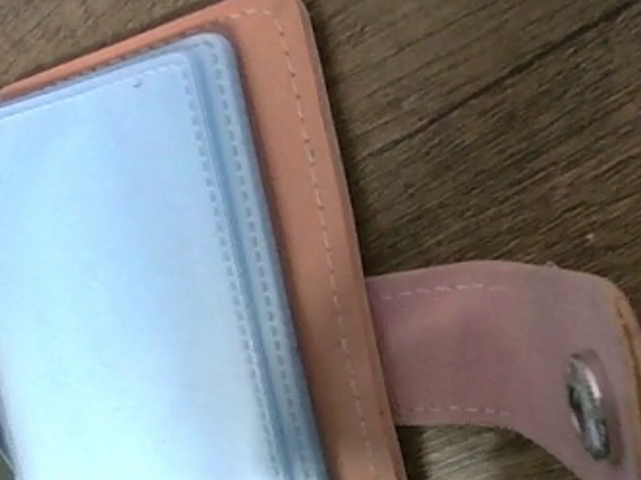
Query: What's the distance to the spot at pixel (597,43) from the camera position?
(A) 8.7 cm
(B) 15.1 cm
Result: (A) 8.7 cm
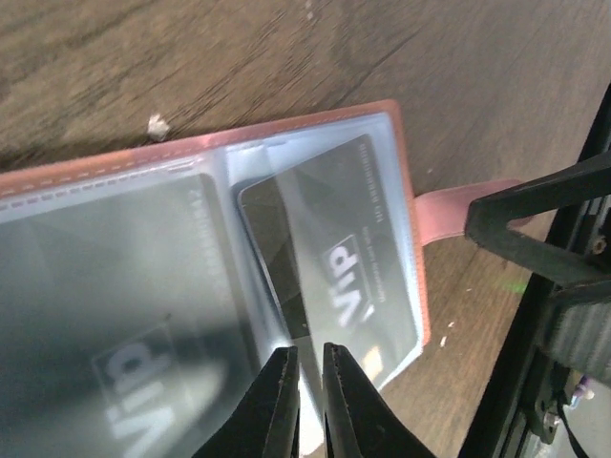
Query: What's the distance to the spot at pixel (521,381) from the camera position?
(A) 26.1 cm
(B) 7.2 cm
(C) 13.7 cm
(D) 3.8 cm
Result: (A) 26.1 cm
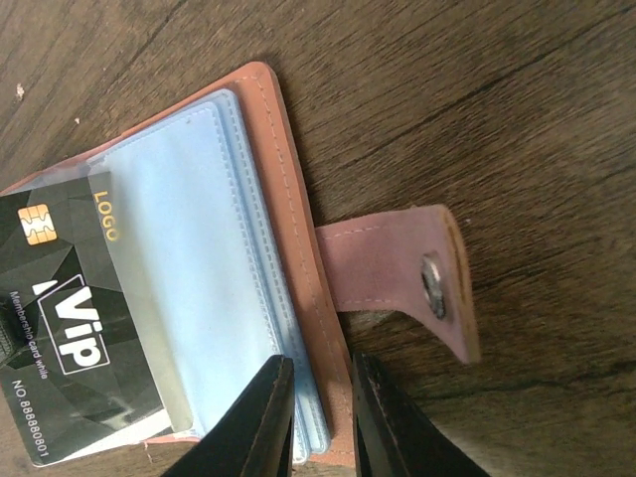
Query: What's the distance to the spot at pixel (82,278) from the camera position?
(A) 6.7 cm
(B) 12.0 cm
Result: (B) 12.0 cm
